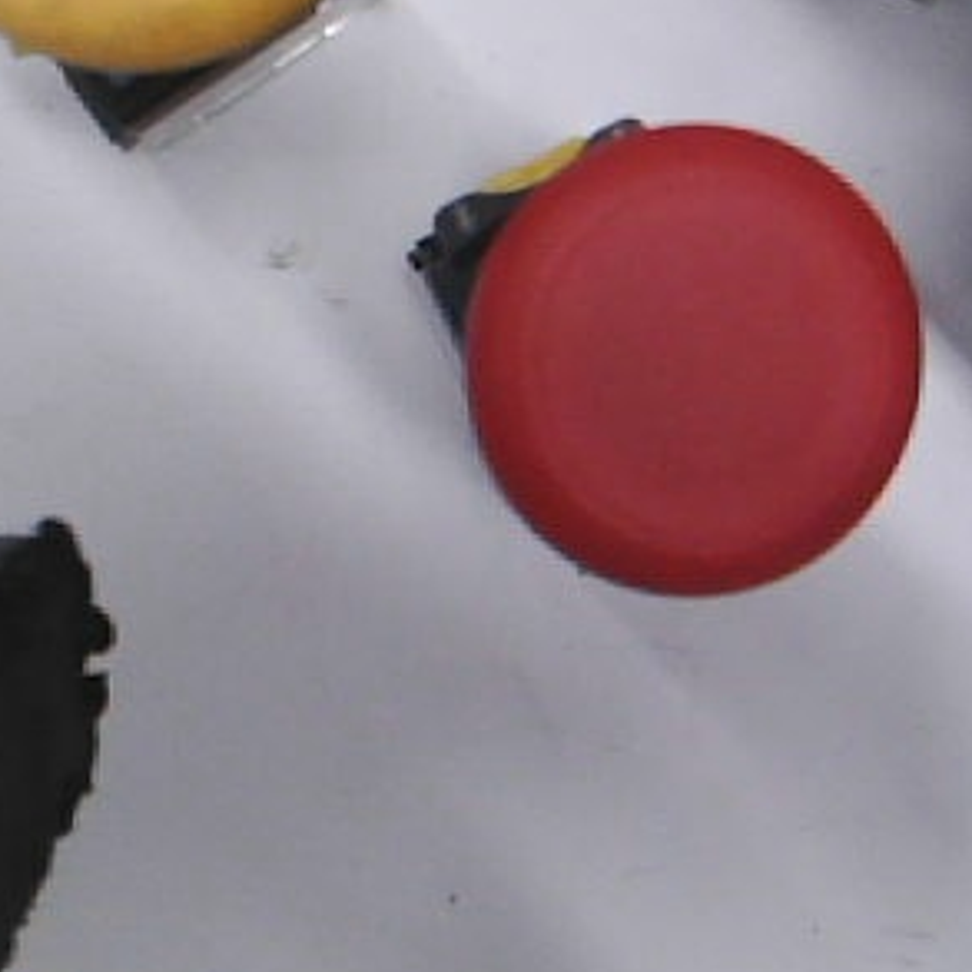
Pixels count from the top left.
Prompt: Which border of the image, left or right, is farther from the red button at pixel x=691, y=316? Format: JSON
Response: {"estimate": "left"}

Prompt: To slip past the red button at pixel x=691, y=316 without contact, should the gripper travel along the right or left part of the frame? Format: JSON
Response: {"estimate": "left"}

